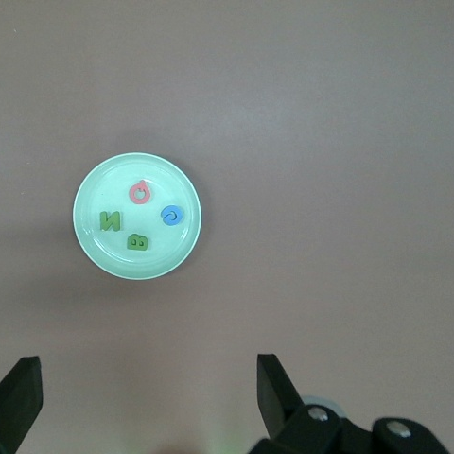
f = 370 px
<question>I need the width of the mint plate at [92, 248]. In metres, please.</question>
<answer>0.200 m</answer>
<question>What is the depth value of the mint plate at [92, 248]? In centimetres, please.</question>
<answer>58.2 cm</answer>
